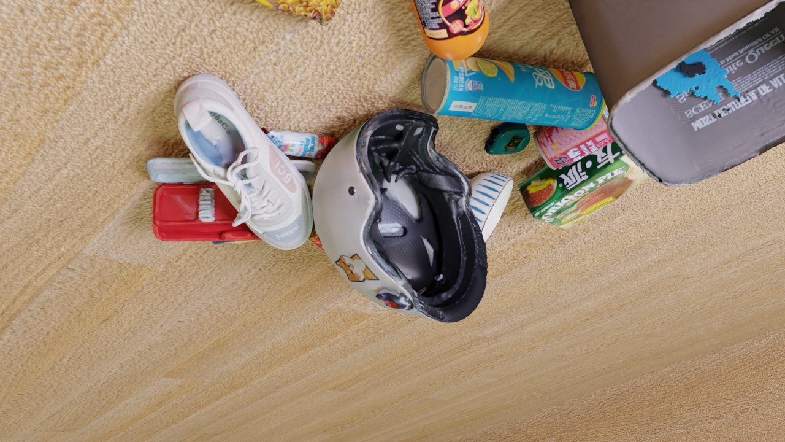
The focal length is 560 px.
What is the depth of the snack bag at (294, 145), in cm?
69.8
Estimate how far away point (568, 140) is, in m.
0.717
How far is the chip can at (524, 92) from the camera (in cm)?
65.6
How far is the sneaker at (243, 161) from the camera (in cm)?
63.0
